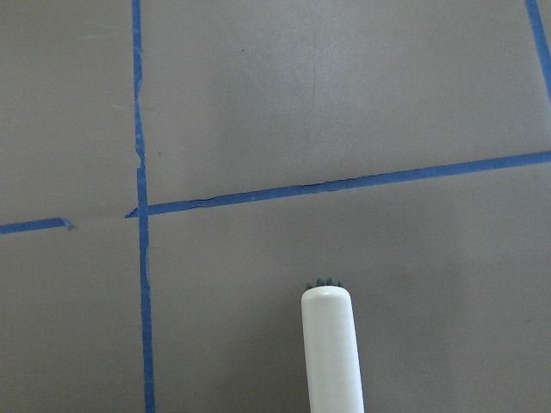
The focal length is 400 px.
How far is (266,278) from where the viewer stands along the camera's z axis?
0.375m

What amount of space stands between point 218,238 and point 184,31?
230 mm

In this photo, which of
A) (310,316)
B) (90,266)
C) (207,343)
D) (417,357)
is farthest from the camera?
(90,266)

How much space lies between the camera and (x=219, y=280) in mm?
381

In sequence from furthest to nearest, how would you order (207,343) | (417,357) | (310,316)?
(207,343) → (417,357) → (310,316)

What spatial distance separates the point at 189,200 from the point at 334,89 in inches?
7.17

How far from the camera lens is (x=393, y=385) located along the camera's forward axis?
34.3cm

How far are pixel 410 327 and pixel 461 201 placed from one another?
12.2cm

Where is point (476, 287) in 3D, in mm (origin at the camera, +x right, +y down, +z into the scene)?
(175, 72, 348)

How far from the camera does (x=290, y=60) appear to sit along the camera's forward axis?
0.409 metres

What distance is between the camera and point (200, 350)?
0.372 metres

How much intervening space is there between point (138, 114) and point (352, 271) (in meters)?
0.274

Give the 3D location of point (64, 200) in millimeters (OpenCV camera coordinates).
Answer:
(-223, -5, 418)

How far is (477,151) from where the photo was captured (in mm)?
367

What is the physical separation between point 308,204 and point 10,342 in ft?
1.084

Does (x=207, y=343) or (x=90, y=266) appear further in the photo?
(x=90, y=266)

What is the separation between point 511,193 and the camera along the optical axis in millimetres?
357

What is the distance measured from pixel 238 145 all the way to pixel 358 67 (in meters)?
0.143

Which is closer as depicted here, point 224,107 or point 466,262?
point 466,262

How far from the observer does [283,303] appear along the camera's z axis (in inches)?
14.51

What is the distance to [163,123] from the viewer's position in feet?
1.368

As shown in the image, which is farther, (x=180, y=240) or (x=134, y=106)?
(x=134, y=106)

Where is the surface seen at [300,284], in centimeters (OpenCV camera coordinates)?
(2.3, 7.3, 36.9)
